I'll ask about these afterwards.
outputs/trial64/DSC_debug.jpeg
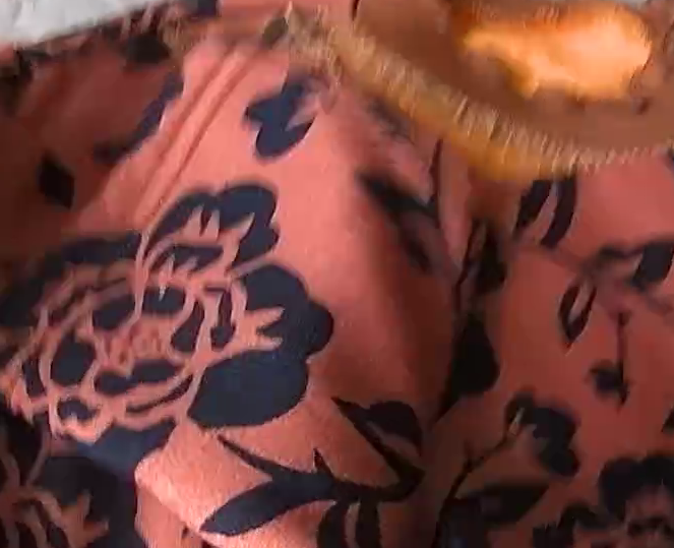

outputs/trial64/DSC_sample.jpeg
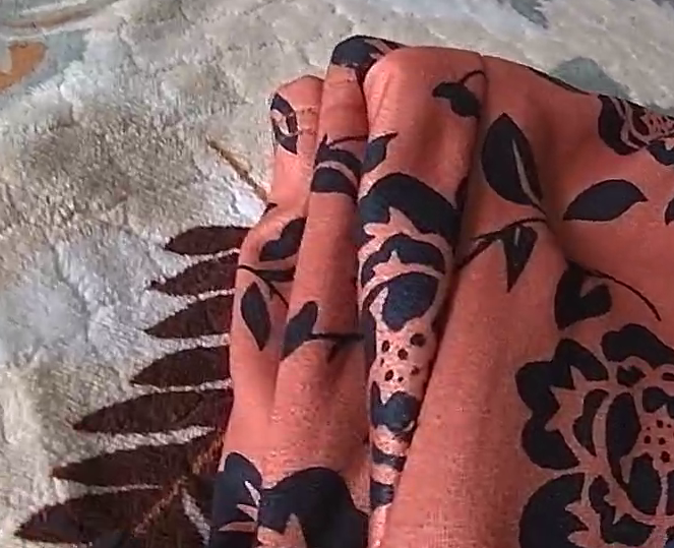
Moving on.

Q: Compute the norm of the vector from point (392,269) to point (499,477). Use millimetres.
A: around 44 millimetres
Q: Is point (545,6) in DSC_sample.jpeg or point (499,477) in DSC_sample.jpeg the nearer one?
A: point (499,477) in DSC_sample.jpeg
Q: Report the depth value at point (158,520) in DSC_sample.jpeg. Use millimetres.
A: around 137 millimetres
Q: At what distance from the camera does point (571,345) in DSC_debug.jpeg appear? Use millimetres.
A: around 176 millimetres
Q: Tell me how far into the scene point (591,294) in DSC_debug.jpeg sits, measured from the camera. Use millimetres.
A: around 185 millimetres
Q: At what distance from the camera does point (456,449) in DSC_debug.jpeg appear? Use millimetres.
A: around 158 millimetres
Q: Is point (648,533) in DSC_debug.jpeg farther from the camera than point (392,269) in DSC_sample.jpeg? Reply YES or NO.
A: YES
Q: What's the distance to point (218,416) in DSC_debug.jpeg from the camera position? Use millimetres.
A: around 122 millimetres
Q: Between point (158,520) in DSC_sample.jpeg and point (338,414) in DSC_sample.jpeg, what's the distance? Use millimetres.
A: around 54 millimetres
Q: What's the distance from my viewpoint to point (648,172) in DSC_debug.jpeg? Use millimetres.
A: around 207 millimetres
